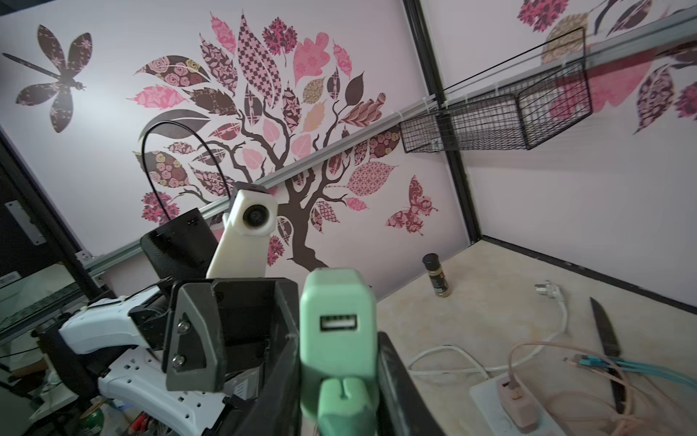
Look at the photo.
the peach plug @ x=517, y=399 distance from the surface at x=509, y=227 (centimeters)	50.7
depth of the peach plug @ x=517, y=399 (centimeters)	32.4
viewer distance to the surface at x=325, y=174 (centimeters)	70.6
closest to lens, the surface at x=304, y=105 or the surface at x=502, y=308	surface at x=502, y=308
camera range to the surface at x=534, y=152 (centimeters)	56.9
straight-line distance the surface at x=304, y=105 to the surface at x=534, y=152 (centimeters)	57.3
